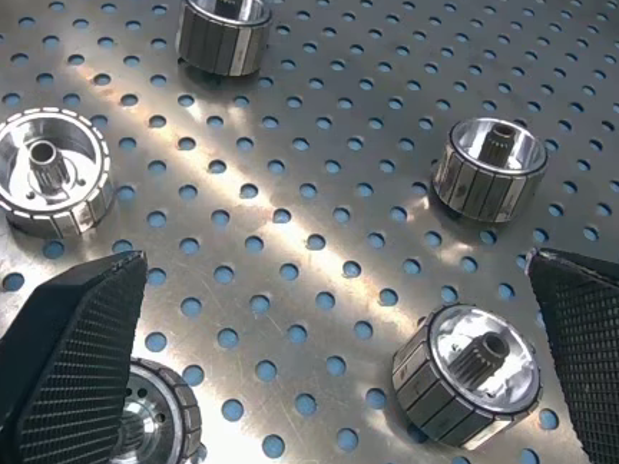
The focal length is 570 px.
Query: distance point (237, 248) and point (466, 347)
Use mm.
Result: 82mm
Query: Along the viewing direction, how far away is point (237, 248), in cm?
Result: 19.9cm
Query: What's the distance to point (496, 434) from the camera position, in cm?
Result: 16.7cm
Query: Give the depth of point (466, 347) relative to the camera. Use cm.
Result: 16.8cm
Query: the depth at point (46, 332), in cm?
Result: 6.7cm
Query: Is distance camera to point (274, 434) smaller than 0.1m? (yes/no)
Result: no
